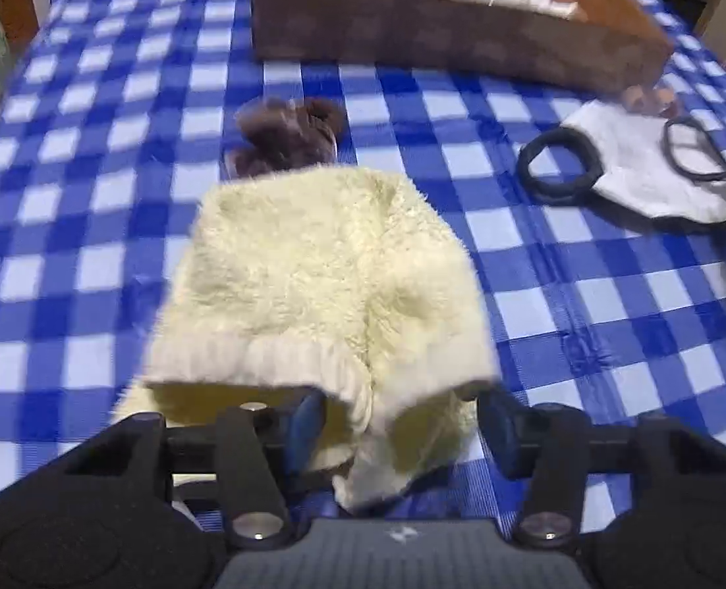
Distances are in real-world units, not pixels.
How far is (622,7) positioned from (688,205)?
0.234 metres

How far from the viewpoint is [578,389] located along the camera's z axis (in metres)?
0.223

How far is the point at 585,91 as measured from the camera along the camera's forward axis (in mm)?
354

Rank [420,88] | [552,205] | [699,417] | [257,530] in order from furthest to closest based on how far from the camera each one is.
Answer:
1. [420,88]
2. [552,205]
3. [699,417]
4. [257,530]

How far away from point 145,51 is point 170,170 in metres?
0.153

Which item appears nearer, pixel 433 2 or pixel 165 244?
pixel 165 244

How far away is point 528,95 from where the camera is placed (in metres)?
0.339

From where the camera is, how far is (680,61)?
419mm

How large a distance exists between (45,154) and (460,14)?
12.06 inches

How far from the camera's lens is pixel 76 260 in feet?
0.787

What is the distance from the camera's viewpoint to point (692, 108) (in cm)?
36.6

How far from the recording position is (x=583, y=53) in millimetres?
319

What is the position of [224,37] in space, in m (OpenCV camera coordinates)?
(-0.117, -0.207, 0.352)

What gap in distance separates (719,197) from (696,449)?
1.045ft

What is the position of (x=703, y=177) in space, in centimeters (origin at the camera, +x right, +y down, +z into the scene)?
(25.4, -8.5, 29.6)

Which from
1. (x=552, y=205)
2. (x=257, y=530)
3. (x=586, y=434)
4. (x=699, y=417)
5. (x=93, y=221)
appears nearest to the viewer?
(x=257, y=530)

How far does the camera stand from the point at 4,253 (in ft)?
0.782

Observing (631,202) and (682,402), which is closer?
(682,402)

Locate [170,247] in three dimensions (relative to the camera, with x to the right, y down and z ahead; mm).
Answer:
(-103, -24, 248)

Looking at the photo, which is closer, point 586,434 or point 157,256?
point 586,434

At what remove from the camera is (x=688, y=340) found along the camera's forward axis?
0.241 meters

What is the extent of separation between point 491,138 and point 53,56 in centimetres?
38.3

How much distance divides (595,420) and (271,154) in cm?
21.0
